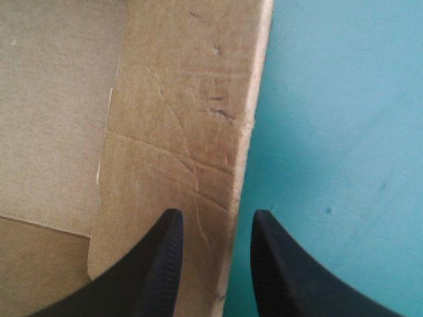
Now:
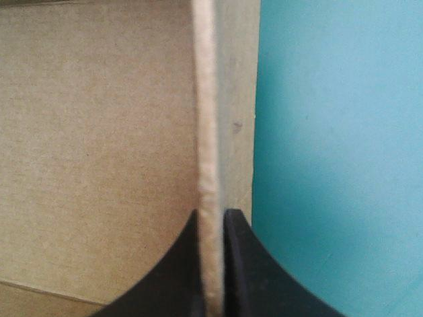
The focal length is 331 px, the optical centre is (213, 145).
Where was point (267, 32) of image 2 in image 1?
out of view
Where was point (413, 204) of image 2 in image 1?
[363, 70]
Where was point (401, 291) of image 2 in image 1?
[350, 145]
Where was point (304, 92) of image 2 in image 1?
out of view
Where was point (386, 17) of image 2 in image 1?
out of view
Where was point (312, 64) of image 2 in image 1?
out of view
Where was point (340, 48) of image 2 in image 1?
out of view
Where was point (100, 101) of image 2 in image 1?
out of view
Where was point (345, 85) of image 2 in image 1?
out of view
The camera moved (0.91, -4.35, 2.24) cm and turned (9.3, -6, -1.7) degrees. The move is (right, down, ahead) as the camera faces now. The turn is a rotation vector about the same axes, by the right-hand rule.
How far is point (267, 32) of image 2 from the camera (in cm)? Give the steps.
In image 1: out of view, so can't triangulate
Estimated depth: about 21.0 cm
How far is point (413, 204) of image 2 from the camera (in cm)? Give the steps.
In image 1: (363, 70)
Lens distortion: small
Without the rotation = (363, 70) rotated by (-9.3, 6, 1.7) degrees = (404, 128)
Disparity in y = 128 - 204 = -76 px
Pixels from centre = 128 - 145 = -17 px
Depth = (focal length * move down - pixels from centre * move ahead) / disparity = (331 * (-4.35) - (-17) * 2.24) / (-76) = (-1439.85 - (-38.08)) / (-76) = -1401.77 / (-76) = 18.4 cm
